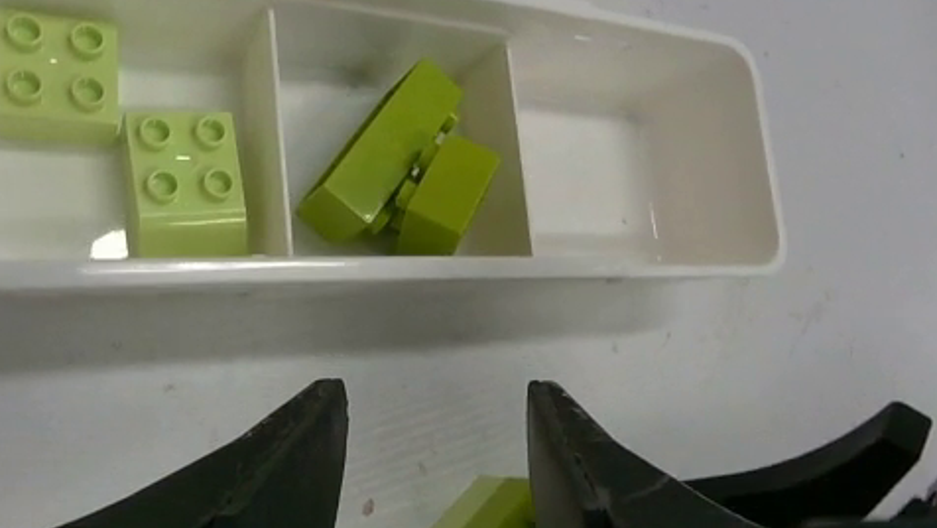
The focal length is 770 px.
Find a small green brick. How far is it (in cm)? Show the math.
Pixel: (439, 207)
Endpoints: (409, 182), (473, 217)
Size in pixels = sqrt((473 - 409)^2 + (217 - 182)^2) = 73 px
True size ≈ 2.4 cm
Distance = focal length * true size / size in pixels = 770 * 2.4 / 73 = 25.3 cm
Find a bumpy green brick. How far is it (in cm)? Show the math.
Pixel: (343, 207)
Endpoints: (323, 236), (448, 79)
Size in pixels = sqrt((448 - 323)^2 + (236 - 79)^2) = 201 px
True size ≈ 6.9 cm
Distance = focal length * true size / size in pixels = 770 * 6.9 / 201 = 26.4 cm
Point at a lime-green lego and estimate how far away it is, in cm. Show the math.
Pixel: (54, 73)
Endpoints: (57, 16), (57, 140)
Size in pixels = 140 - 16 = 124 px
True size ≈ 3.5 cm
Distance = focal length * true size / size in pixels = 770 * 3.5 / 124 = 21.7 cm
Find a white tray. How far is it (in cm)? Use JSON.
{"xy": [623, 123], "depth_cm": 35.2}
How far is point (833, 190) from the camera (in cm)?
43.0
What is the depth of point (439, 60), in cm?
28.1
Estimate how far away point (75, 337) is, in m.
0.229
